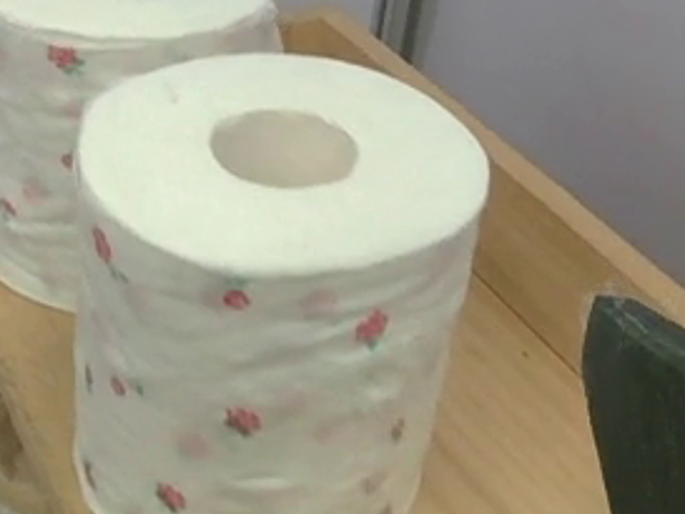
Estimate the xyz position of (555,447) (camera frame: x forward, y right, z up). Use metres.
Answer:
(0.367, 0.071, -0.063)

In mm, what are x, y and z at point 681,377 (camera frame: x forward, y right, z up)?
(108, 33, -12)

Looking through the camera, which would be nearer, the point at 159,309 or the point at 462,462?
the point at 159,309

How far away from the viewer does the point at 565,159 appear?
0.577 metres

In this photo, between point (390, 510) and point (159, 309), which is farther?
point (390, 510)

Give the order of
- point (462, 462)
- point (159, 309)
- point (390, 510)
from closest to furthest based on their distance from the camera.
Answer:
point (159, 309)
point (390, 510)
point (462, 462)

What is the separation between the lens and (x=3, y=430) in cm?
46.5

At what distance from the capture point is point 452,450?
361 mm

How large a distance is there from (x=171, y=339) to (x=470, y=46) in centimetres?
42.5

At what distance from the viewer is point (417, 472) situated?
1.101 ft

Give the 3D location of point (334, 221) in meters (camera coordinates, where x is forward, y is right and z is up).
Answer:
(0.264, -0.002, 0.009)

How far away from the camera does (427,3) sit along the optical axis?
0.664m

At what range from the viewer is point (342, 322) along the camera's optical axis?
260mm

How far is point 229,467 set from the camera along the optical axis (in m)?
0.282

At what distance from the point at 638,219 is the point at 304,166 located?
0.285 m

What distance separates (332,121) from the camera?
0.964 feet

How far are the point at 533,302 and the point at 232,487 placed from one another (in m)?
0.163

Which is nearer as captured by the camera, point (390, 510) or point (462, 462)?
point (390, 510)

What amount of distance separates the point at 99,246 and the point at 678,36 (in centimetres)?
33.1

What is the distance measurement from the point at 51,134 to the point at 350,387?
0.468 feet

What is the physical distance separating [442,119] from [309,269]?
0.251ft

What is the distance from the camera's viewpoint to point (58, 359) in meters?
0.369

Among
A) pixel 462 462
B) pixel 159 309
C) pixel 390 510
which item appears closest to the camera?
pixel 159 309
